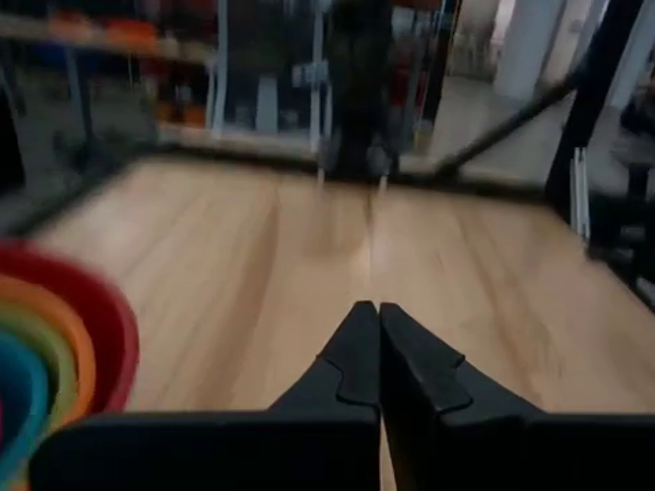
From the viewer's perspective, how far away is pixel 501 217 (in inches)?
28.13

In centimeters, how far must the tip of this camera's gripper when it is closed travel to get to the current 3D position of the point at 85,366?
18.8

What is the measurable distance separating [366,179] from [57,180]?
8.783 feet

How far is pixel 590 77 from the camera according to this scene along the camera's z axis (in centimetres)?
67.2

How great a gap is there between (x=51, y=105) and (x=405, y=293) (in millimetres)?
4341

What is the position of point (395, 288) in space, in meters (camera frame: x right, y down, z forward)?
(0.077, 0.049, 0.497)

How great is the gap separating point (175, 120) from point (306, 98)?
4.177 ft

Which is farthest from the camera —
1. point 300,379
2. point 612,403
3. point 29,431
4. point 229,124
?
point 229,124

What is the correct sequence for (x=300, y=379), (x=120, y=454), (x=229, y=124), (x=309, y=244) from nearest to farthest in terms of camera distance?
(x=120, y=454) < (x=300, y=379) < (x=309, y=244) < (x=229, y=124)

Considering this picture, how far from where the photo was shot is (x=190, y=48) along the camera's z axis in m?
2.682

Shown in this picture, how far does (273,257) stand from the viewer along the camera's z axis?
53.2 centimetres

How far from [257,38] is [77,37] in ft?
4.813

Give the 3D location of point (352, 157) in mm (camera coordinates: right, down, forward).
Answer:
(44, -150, 757)

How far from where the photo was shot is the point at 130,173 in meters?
0.709

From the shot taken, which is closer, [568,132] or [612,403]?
[612,403]

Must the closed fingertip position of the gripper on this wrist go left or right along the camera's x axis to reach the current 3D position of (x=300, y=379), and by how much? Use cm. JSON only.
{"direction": "left", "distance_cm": 1.9}

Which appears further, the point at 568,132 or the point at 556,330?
the point at 568,132

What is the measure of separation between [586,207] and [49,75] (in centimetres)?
448.9

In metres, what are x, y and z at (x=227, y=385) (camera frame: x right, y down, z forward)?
(-0.079, 0.111, 0.351)

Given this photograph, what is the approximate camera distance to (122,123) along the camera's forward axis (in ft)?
11.866

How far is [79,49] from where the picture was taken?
3147mm

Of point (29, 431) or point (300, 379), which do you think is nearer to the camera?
point (300, 379)

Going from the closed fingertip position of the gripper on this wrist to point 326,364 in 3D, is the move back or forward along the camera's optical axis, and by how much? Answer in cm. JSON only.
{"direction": "back", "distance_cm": 3.6}

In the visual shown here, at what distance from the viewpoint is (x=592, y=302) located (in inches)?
20.10

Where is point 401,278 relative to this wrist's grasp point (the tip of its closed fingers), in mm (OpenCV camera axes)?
(72, 19, 407)

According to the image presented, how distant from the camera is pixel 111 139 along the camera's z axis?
335.2 cm

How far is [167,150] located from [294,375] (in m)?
0.565
